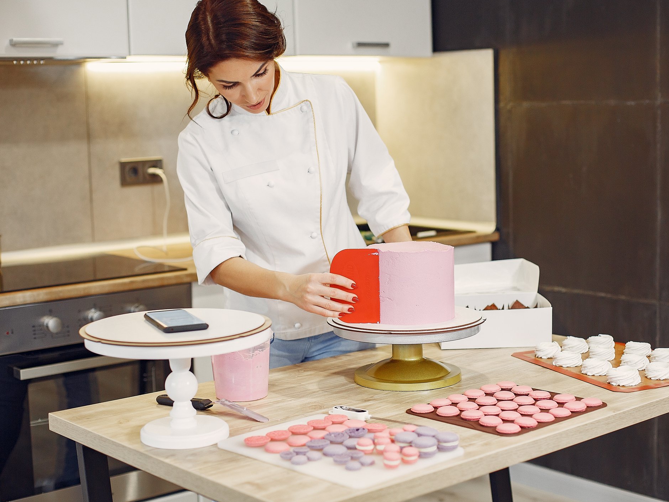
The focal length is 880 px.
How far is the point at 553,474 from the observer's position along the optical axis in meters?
2.95

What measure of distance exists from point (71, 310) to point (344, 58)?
57.5 inches

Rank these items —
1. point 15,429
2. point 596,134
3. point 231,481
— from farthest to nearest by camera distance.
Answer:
point 596,134, point 15,429, point 231,481

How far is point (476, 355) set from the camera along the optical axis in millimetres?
1740

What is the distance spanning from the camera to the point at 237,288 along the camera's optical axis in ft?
5.63

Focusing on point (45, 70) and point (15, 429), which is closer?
point (15, 429)

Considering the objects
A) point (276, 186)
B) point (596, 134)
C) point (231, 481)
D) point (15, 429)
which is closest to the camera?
point (231, 481)

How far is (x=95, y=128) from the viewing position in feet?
9.41

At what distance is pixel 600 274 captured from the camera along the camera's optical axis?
275 cm

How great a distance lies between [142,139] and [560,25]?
4.65ft

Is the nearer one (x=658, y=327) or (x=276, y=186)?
(x=276, y=186)

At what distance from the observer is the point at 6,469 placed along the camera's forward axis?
7.42 feet

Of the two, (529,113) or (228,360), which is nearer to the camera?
(228,360)

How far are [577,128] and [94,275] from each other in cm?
153

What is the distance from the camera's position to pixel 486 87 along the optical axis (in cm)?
302

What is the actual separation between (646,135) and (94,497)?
188 cm

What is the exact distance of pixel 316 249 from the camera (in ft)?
6.19

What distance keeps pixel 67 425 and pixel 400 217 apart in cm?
84

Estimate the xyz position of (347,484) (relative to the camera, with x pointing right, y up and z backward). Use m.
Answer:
(0.02, -0.29, -1.10)

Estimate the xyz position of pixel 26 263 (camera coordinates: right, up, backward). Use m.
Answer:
(-0.94, -0.04, -2.71)

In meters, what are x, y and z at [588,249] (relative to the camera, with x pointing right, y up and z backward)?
(0.81, 0.00, -2.77)

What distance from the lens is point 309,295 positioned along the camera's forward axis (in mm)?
1510

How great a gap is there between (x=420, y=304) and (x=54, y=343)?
1.21m
